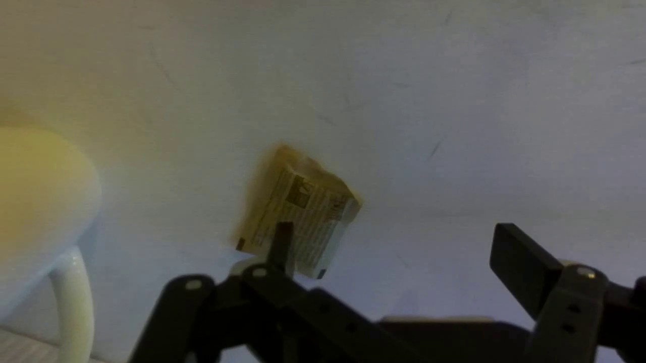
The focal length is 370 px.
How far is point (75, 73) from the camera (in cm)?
17.2
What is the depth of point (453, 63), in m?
0.174
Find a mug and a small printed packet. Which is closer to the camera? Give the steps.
Mug: pixel (40, 212), depth: about 14.6 cm
Small printed packet: pixel (318, 217), depth: about 19.2 cm
Depths: 14.6 < 19.2
Closer to the camera: mug
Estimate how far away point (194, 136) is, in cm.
18.1
